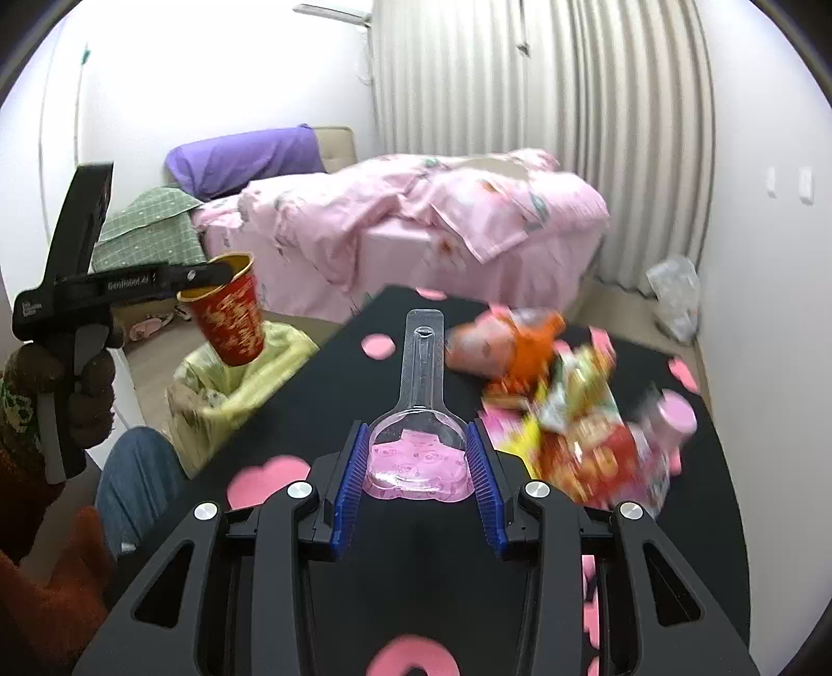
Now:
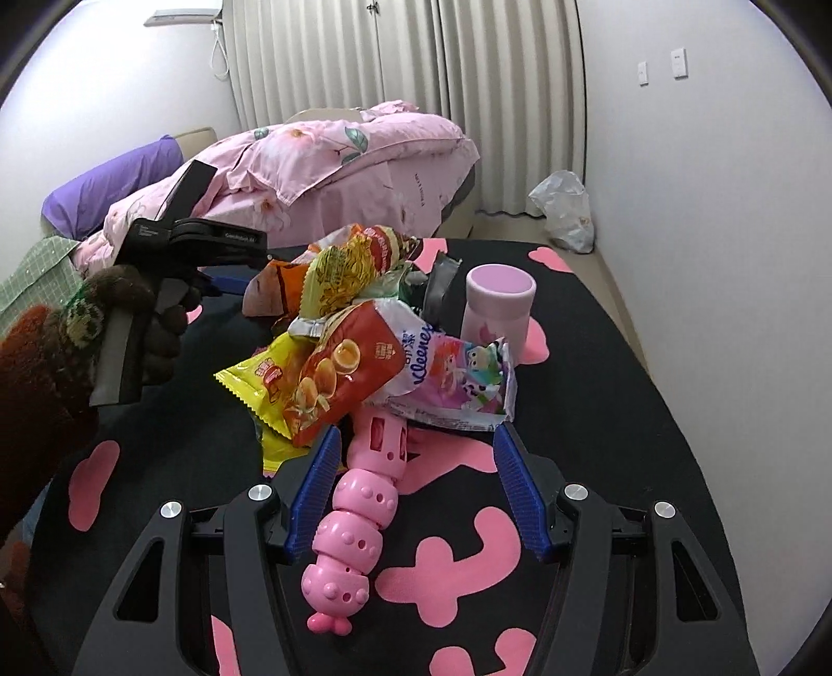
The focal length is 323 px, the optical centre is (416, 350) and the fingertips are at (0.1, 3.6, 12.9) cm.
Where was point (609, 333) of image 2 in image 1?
[716, 449]
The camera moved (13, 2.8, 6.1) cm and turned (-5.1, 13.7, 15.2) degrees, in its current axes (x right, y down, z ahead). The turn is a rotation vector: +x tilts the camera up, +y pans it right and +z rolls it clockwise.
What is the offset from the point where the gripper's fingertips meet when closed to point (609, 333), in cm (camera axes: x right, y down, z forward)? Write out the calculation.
In image 1: (716, 449)
Lens distortion: too large to triangulate
Depth by eye ≈ 27.3 cm
Right of the camera ≈ 18.8 cm
Down from the camera ≈ -1.6 cm
From the fingertips = (right, down, depth) − fingertips = (18.8, -1.6, 27.3) − (0.1, 3.6, 12.9) = (18.7, -5.2, 14.4) cm
If I closed now, would that point be between the fingertips? no
